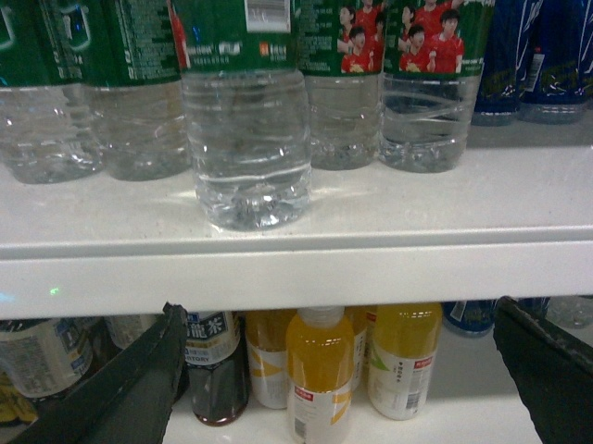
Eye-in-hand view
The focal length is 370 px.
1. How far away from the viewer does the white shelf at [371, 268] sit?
Around 200 millimeters.
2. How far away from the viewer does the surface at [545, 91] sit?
Around 376 millimeters.
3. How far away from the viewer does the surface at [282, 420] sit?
Around 408 millimeters.
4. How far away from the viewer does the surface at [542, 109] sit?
Around 382 millimeters.
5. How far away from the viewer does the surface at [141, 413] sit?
Around 75 millimeters.
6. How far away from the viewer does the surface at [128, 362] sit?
Around 76 millimeters.
